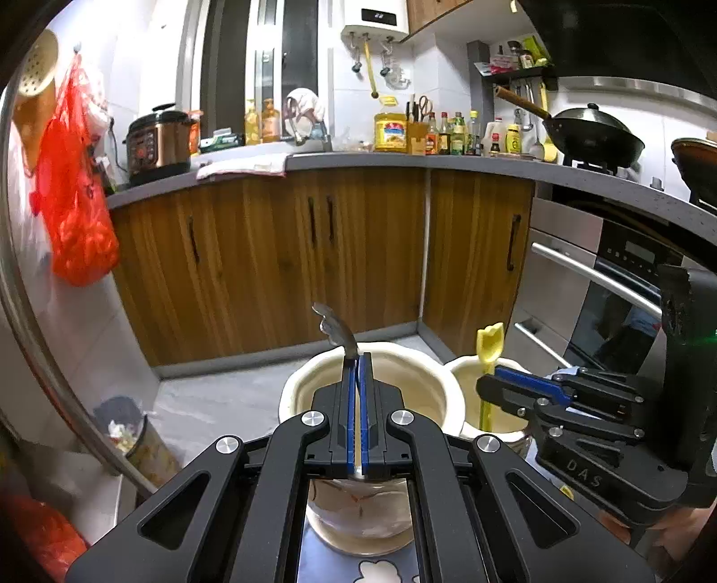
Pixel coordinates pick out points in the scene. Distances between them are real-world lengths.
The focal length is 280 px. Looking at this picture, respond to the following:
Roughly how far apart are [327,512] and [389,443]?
74 millimetres

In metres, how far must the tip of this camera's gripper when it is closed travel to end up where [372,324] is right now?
1.034

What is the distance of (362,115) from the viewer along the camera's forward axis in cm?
122.8

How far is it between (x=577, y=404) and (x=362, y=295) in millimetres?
963

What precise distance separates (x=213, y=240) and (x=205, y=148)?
0.714 meters

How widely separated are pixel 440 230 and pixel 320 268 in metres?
0.455

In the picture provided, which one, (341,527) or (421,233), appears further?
(421,233)

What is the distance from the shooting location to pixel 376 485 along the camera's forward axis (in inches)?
3.57

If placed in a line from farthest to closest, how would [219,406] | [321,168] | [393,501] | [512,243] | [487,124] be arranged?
[487,124]
[219,406]
[321,168]
[512,243]
[393,501]

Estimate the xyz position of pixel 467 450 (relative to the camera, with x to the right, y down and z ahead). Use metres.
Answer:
(0.034, 0.049, 0.073)

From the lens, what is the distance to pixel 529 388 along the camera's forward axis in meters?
0.134

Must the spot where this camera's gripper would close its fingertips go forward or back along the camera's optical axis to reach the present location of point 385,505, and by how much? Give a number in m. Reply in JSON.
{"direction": "back", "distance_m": 0.034}

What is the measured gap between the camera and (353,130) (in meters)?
1.243

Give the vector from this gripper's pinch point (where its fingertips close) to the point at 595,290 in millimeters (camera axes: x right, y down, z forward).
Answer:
(484, -47, 281)

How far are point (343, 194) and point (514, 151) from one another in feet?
2.836

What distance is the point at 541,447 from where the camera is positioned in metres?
0.092

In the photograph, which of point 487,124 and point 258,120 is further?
point 258,120

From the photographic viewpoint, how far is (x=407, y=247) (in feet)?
3.423

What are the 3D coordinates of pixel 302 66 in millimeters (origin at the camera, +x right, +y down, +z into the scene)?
(-331, -1340, 1172)

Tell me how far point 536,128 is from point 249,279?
1.368 metres

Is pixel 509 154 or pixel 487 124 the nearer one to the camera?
pixel 509 154

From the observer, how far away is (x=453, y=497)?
0.048m

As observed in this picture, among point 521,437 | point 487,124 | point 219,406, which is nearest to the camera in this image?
point 521,437

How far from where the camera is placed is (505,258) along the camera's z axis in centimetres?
66.5

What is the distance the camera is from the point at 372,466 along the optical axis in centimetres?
6.6

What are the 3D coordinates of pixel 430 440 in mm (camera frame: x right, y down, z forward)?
(20, 41, 69)

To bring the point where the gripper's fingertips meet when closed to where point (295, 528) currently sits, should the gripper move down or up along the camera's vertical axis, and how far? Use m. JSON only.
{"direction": "down", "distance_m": 0.019}
